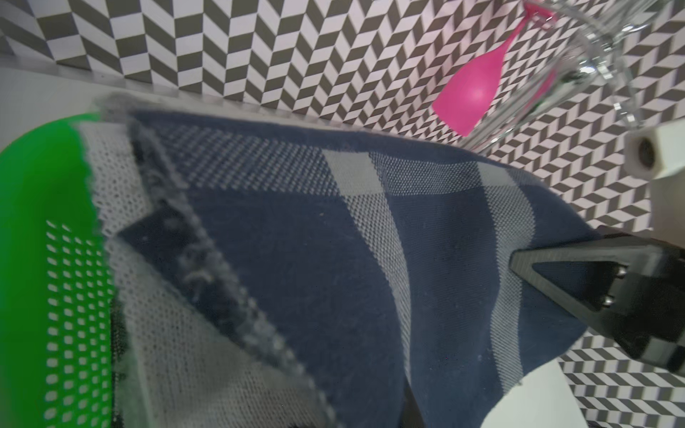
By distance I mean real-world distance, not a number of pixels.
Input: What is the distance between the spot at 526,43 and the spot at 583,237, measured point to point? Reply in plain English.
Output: That's roughly 19.7 inches.
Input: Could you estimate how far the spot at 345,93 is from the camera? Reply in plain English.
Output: I'd estimate 16.9 inches.
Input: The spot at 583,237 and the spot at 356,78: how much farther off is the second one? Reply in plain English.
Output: Roughly 8.8 inches.
